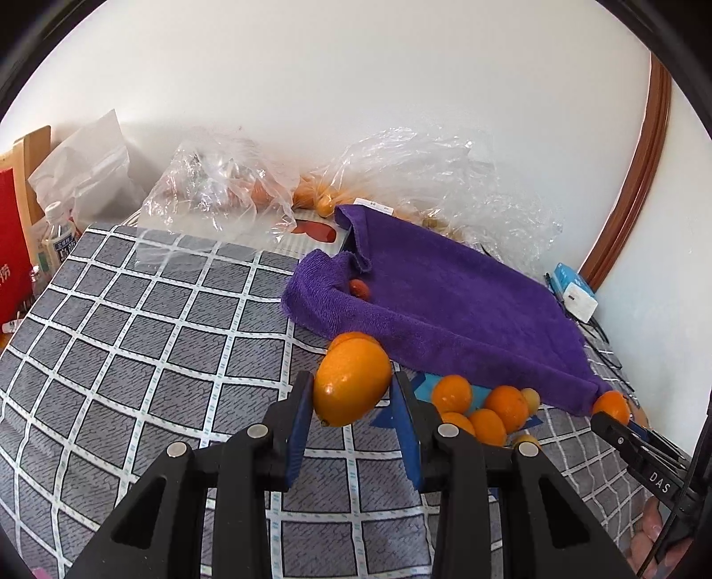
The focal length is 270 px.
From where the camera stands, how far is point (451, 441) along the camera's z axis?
0.069 metres

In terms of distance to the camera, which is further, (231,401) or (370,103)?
(370,103)

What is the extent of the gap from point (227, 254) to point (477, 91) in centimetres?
47.5

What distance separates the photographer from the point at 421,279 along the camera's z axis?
31.0cm

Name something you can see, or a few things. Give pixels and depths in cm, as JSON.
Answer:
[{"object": "orange", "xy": [352, 384], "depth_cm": 10.5}]

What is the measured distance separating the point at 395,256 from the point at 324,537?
0.987 feet

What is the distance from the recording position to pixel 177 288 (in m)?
0.193

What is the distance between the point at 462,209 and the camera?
1.332 feet

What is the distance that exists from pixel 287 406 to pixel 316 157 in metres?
0.426

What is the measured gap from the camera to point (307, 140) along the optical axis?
15.20 inches

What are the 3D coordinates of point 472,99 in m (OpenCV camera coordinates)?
(0.209, -0.362, 0.334)

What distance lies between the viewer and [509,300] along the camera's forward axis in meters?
0.348

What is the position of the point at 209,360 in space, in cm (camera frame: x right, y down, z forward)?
(-9.4, 3.4, 16.1)

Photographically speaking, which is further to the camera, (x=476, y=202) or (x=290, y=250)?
(x=476, y=202)

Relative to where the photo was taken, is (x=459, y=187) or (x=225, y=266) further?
(x=459, y=187)

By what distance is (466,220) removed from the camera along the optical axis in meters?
0.398

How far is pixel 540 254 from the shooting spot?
1.416 feet

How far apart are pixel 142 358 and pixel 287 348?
104mm
